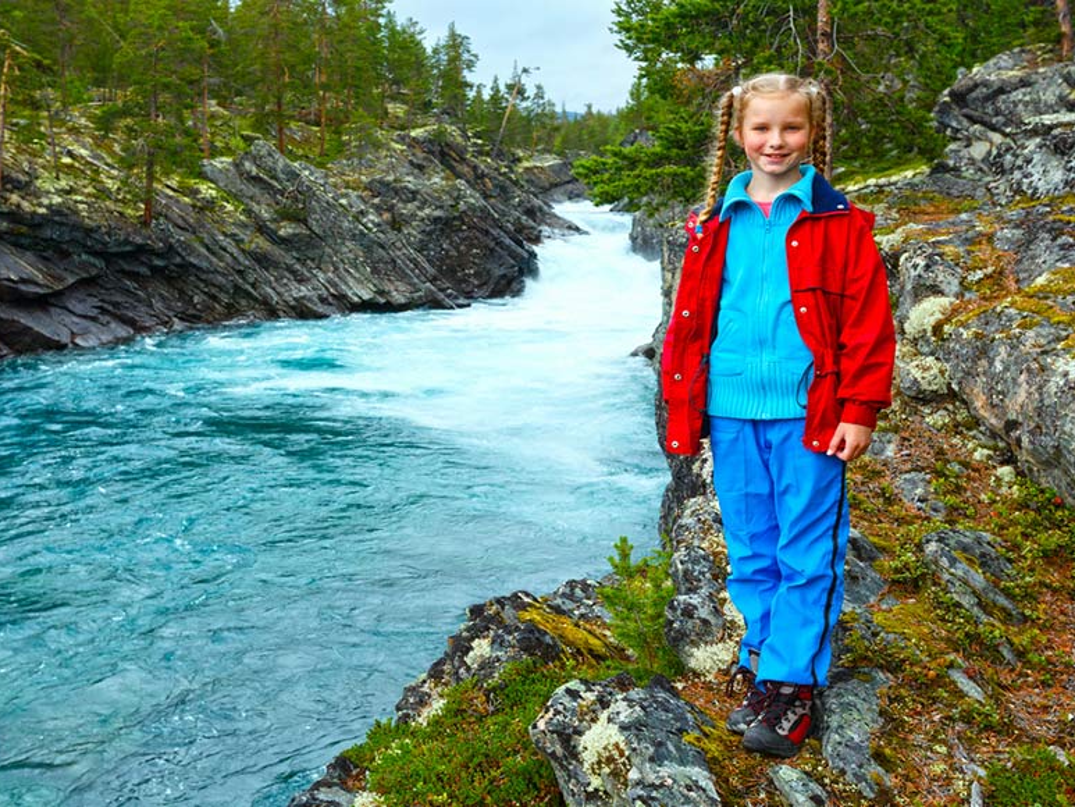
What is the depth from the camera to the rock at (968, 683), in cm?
448.8
